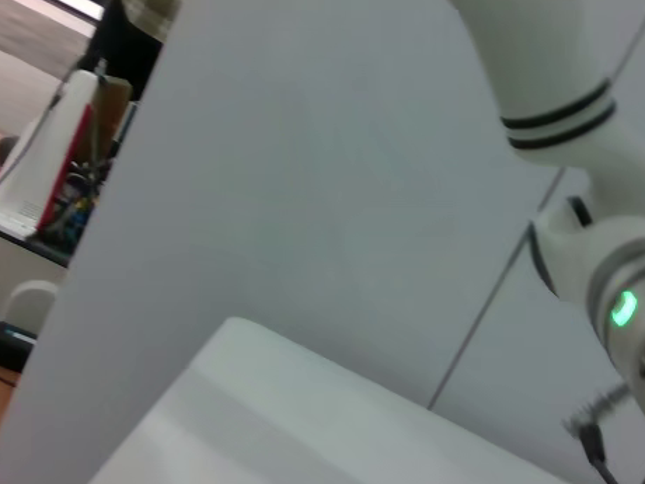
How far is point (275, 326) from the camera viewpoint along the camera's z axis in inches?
33.02

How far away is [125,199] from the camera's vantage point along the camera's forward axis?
840 mm

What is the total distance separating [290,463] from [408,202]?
11.86 inches

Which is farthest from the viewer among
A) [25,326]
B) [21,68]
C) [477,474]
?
[21,68]

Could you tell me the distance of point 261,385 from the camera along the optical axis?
2.232 ft

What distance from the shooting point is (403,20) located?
0.777 metres

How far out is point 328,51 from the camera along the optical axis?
790mm

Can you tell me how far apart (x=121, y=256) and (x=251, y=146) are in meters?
0.170

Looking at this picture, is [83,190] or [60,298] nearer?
[60,298]

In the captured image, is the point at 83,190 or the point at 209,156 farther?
the point at 83,190

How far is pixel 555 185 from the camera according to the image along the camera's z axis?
30.67 inches

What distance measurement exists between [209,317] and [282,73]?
248mm

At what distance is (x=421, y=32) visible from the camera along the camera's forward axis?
77.7 centimetres

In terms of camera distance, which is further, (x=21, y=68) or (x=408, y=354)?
(x=21, y=68)

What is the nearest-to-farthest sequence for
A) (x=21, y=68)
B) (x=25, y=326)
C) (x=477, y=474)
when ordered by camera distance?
(x=477, y=474) → (x=25, y=326) → (x=21, y=68)

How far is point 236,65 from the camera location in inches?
31.70

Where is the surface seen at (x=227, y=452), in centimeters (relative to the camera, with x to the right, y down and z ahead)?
(-6.3, 14.1, 57.1)

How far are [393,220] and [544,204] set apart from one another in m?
0.143

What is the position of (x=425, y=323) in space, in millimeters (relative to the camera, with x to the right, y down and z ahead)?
(100, 79, 818)

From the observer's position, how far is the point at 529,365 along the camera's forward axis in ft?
2.661

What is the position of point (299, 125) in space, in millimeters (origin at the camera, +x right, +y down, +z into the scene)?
(-22, -110, 805)

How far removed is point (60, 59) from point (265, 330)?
2471 mm

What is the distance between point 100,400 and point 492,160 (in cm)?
45.9
